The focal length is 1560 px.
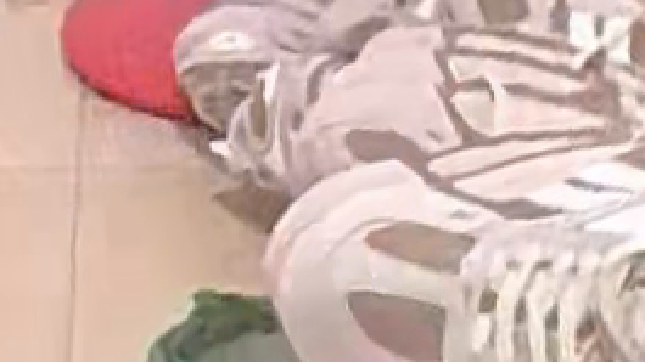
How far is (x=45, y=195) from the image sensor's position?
1796 millimetres

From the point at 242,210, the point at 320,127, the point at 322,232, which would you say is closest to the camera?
the point at 322,232

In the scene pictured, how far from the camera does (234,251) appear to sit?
1702mm

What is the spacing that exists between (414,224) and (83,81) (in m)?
1.31

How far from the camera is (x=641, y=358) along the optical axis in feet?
2.23

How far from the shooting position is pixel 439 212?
758 millimetres

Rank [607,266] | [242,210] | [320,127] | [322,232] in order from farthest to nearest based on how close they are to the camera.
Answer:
[242,210], [320,127], [322,232], [607,266]

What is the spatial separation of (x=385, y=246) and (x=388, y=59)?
217 mm

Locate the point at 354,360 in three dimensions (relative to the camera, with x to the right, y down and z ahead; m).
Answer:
(0.015, 0.085, 0.741)

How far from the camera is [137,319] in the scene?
5.985ft

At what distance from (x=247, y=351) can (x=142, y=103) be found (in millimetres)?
668

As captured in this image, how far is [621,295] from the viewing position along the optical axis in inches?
26.91

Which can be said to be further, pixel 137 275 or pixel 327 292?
pixel 137 275

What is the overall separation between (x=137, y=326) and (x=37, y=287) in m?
0.14

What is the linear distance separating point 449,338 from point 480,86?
19.0 centimetres

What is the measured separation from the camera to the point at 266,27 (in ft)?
5.29

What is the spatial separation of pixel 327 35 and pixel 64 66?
0.64m

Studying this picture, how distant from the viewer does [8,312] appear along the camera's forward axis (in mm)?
1862

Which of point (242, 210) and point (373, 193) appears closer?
point (373, 193)

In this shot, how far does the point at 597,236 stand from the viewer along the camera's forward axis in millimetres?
707

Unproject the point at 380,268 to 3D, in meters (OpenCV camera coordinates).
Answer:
(0.027, 0.041, 0.725)

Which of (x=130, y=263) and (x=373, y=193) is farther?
(x=130, y=263)

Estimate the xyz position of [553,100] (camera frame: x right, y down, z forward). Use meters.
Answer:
(0.121, -0.042, 0.820)
